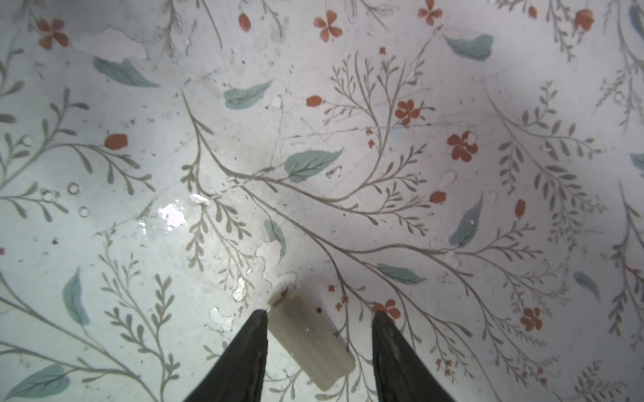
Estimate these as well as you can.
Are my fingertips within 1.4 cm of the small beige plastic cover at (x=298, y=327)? Nope.
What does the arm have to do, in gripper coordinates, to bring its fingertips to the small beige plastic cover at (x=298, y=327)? 1.0 cm to the left, 2.5 cm down, 1.6 cm forward.
